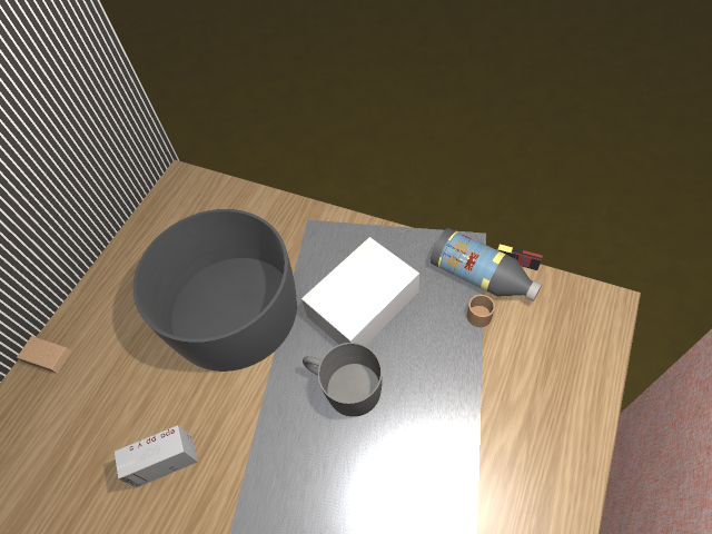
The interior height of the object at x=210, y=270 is 122 mm.
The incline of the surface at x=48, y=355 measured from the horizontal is 0 degrees.
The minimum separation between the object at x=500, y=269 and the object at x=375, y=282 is 44 mm.
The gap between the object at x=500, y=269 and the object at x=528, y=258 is 11 mm.
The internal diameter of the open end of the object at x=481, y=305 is 35 mm.
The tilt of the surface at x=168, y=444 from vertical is 90 degrees.
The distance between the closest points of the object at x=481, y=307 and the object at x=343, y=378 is 168 mm.
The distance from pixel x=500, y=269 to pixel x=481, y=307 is 73 mm.
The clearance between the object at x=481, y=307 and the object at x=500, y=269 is 13 mm.
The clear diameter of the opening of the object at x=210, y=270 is 220 mm.
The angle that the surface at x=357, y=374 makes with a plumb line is 90 degrees.
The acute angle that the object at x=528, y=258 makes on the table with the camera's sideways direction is 22 degrees.
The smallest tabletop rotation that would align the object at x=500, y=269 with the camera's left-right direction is 34 degrees.
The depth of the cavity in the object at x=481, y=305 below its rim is 32 mm.
